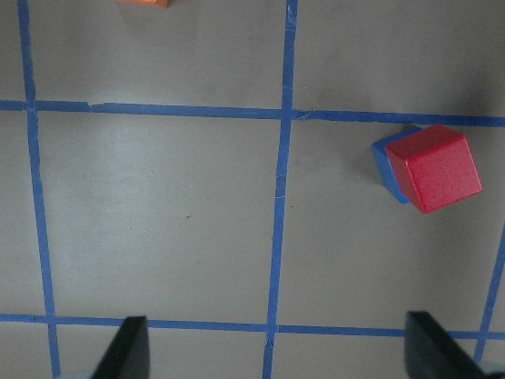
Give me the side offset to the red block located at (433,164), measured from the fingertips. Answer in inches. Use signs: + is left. -5.1
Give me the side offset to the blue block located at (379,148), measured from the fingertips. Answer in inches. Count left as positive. -4.4
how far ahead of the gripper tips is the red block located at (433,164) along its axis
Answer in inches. 6.5
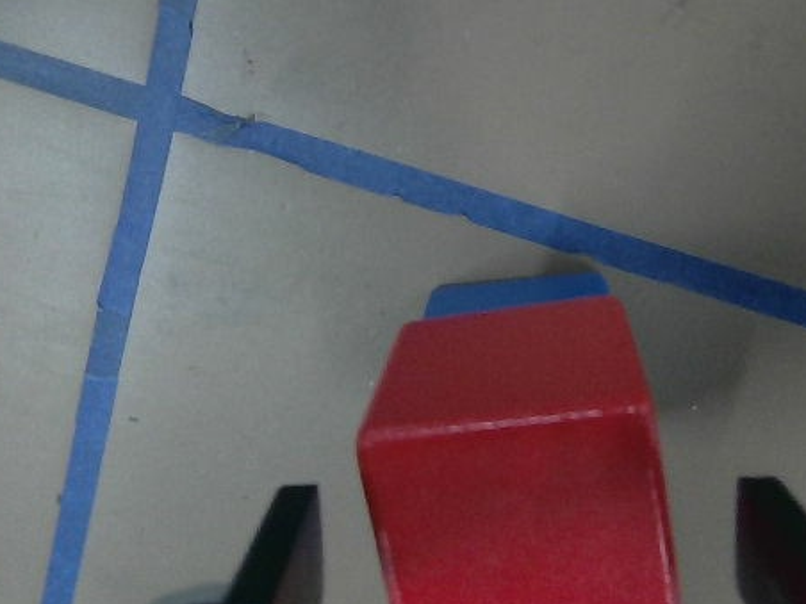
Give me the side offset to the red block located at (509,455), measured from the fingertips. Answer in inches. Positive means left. 0.2
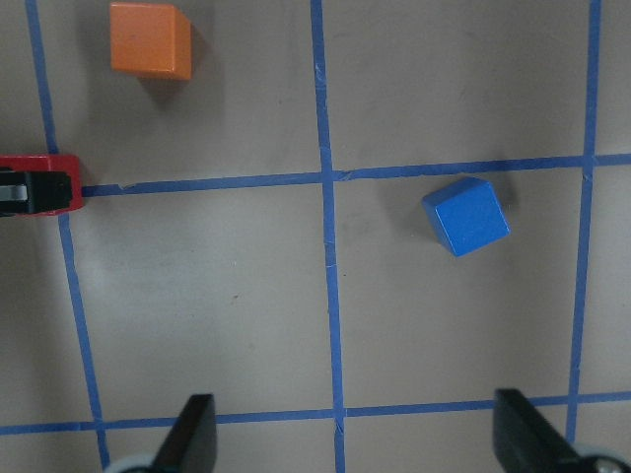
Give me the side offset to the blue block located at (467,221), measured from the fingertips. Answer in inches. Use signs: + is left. -4.2
